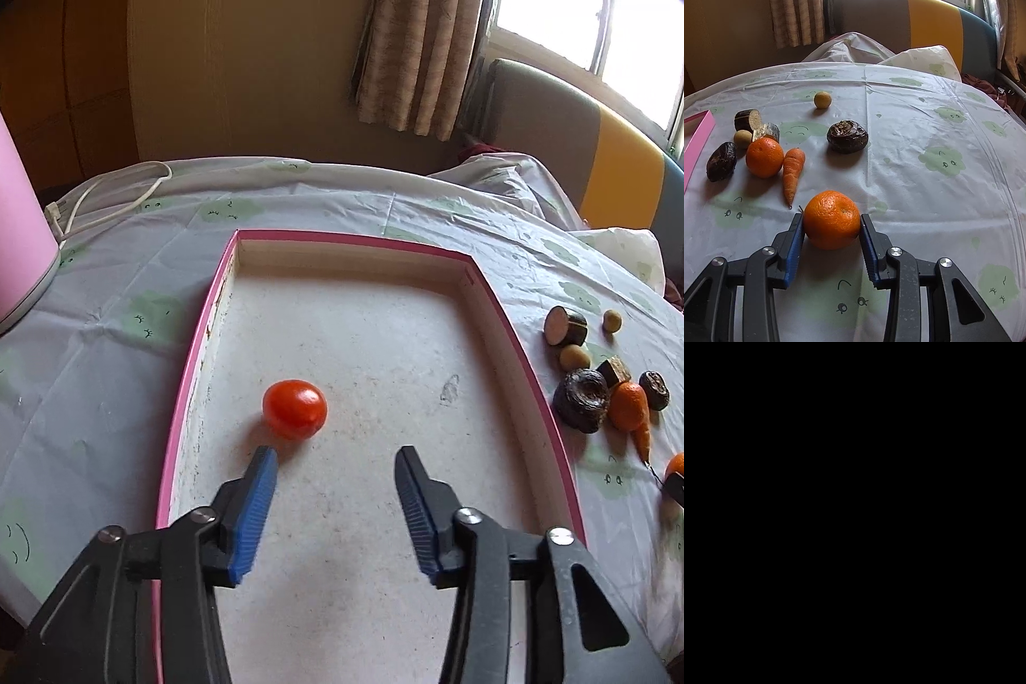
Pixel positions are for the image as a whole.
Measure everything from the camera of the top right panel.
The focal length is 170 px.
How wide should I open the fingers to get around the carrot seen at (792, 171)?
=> About 1.6 cm.
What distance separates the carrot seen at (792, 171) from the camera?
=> I'd estimate 15.5 cm.
